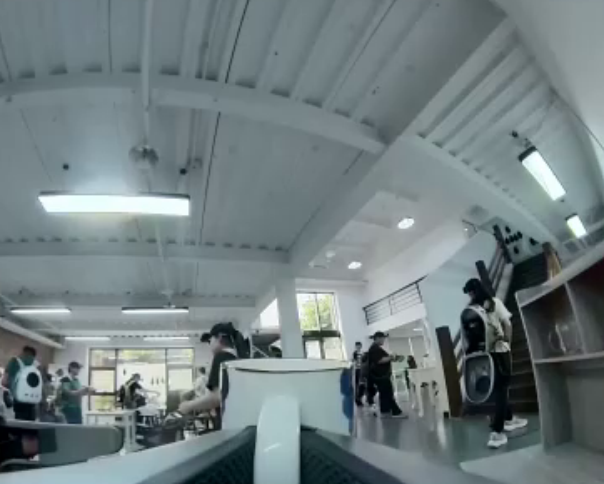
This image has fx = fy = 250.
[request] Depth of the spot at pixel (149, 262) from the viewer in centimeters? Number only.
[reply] 326
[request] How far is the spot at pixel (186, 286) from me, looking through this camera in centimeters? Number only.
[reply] 404
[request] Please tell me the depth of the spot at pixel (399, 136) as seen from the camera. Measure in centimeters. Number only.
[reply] 185
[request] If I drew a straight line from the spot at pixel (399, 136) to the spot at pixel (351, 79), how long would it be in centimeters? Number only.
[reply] 53
